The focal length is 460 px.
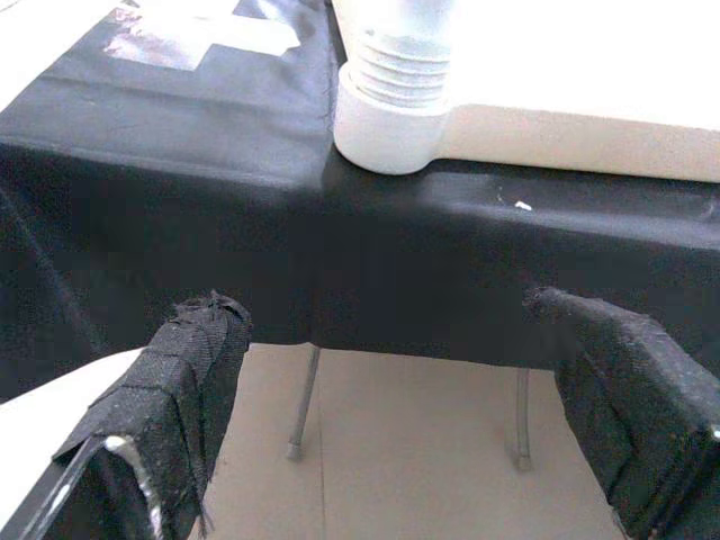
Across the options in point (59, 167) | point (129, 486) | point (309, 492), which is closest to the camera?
point (129, 486)

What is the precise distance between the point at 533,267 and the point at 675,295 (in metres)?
0.08

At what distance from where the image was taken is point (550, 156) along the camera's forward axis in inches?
9.64

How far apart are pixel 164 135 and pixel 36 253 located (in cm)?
8.1

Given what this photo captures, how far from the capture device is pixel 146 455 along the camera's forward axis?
0.201 ft

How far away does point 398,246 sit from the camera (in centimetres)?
21.8

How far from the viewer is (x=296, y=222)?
0.21 m

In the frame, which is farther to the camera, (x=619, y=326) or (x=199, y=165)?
(x=199, y=165)

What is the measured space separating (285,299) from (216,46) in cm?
17.4

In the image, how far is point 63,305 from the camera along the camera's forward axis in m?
0.23

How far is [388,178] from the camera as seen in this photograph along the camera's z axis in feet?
0.74

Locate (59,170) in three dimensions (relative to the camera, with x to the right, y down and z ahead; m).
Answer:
(-0.130, -0.045, 0.197)

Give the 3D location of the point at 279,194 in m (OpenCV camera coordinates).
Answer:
(-0.038, -0.036, 0.208)

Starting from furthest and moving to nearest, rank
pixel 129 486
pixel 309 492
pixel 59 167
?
pixel 309 492
pixel 59 167
pixel 129 486

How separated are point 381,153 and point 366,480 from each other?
2.261 ft

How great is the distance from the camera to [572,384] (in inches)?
3.48

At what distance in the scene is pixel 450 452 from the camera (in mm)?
826

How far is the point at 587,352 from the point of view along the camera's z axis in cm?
8.4

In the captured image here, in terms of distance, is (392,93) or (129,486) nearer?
(129,486)

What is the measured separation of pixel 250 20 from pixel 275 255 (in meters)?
0.21

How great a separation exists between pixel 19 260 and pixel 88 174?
5.5cm

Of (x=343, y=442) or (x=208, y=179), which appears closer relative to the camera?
(x=208, y=179)

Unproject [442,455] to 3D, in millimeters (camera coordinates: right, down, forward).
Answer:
(142, 323, 821)
